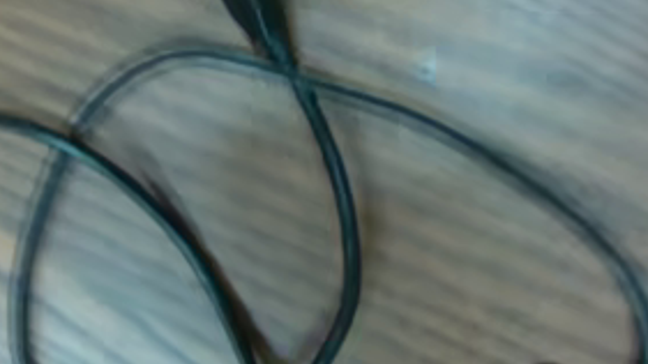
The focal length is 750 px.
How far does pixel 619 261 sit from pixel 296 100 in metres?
0.097

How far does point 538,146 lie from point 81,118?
0.128 m

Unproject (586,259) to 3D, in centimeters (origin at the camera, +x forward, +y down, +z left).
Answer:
(21.3, 2.0, -7.0)

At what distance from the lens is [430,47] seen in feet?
0.672

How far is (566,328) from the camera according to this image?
0.710 ft

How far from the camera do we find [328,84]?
20.7 cm

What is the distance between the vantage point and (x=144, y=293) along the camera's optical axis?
0.219m

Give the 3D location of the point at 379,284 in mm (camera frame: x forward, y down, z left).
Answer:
(216, 28, -15)

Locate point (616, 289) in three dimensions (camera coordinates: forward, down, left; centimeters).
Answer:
(21.4, 2.8, -7.8)

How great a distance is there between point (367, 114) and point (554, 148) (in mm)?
51

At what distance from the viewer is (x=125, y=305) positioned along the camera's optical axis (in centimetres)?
22.0

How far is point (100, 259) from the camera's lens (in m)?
0.218

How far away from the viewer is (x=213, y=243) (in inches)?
8.51

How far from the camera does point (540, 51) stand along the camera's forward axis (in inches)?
8.04

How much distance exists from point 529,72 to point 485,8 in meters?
0.021

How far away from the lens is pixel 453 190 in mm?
211

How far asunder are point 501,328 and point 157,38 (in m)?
0.126
